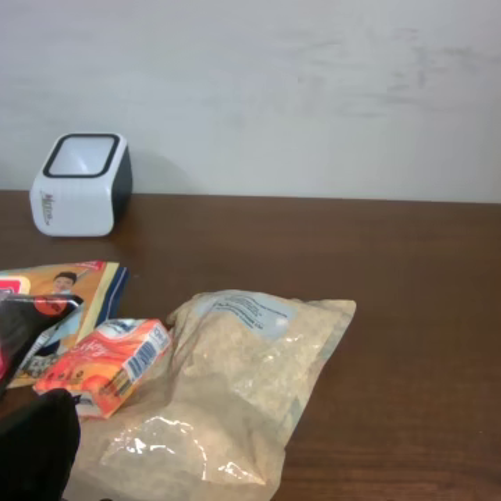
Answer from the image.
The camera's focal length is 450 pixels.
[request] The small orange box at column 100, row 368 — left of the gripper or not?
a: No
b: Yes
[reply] b: Yes
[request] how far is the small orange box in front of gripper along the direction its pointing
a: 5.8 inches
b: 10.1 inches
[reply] a: 5.8 inches
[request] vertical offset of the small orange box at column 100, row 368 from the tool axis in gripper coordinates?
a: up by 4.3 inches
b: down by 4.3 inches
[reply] b: down by 4.3 inches
